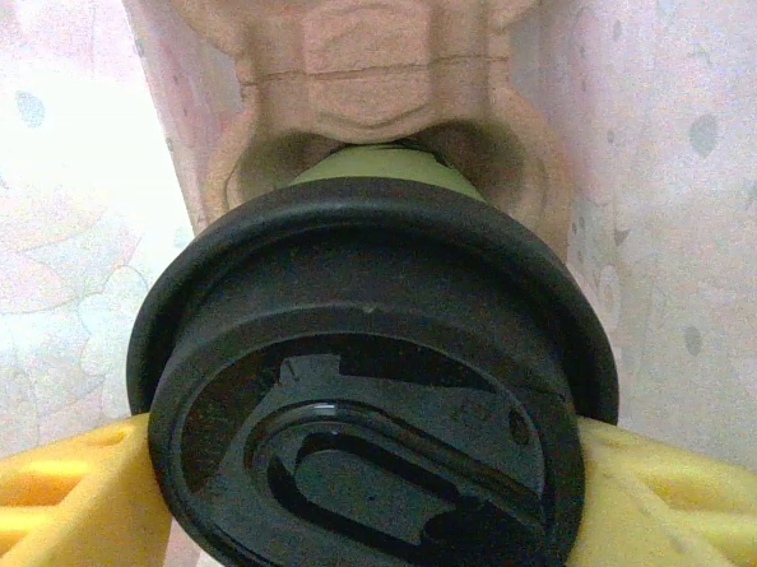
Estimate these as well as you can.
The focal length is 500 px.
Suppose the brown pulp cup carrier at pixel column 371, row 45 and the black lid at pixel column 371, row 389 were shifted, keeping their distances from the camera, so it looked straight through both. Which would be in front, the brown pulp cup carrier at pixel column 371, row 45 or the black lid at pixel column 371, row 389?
the black lid
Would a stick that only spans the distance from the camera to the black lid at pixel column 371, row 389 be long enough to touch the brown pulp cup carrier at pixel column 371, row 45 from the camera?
no
